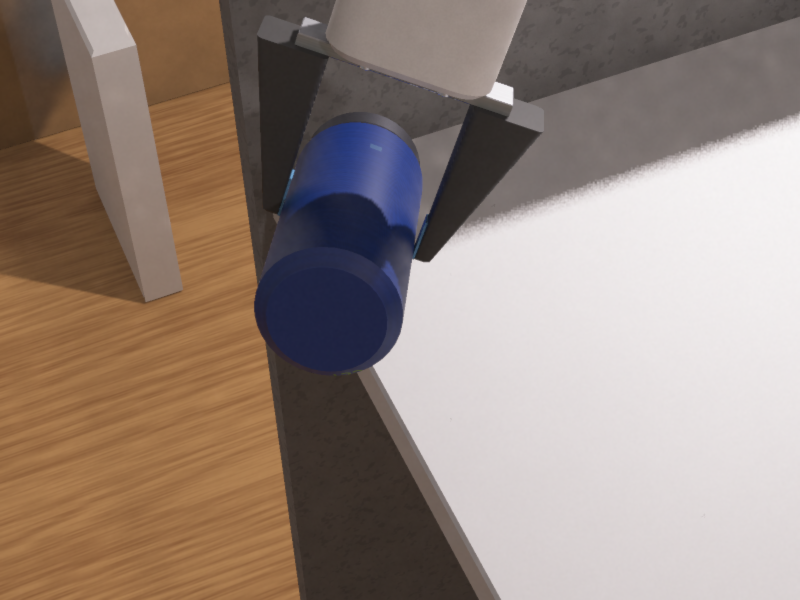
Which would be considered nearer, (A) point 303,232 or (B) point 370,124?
(A) point 303,232

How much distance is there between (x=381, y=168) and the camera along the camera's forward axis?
682mm

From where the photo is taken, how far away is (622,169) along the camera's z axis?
2.897 feet

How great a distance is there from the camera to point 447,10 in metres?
0.601

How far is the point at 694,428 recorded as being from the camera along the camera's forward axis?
2.498 ft

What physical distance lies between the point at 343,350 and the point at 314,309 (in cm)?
2.2

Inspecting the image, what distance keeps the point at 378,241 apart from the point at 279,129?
0.068 metres

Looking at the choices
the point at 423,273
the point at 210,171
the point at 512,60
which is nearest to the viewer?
the point at 423,273

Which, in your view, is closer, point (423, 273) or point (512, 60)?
point (423, 273)

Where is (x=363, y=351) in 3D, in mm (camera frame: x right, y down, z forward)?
(-15, 21, 628)

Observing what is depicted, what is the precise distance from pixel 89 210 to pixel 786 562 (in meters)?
1.202

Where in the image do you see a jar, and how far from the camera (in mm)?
(343, 248), 612 mm

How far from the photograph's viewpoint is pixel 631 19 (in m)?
0.908

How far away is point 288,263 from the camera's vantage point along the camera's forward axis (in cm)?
61.4

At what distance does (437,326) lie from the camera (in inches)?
31.81

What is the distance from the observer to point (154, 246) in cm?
160.8

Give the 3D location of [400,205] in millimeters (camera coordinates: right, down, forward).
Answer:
(0, -41, 670)

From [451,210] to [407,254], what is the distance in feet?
0.100
